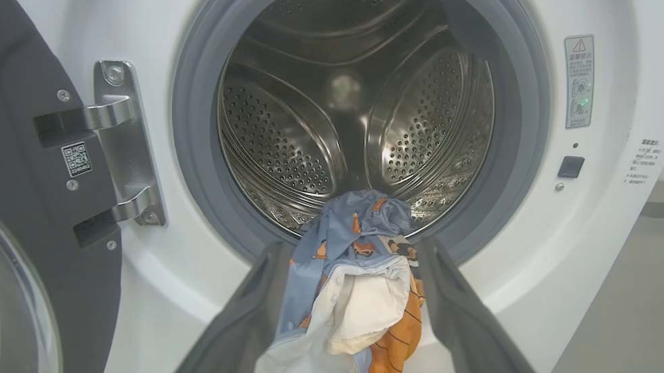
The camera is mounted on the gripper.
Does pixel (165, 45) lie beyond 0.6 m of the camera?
nope

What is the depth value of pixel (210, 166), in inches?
11.1 in

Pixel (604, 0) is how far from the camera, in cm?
22.7 cm

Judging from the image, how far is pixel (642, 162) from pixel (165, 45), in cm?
40.9 cm

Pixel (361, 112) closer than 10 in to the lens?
nope

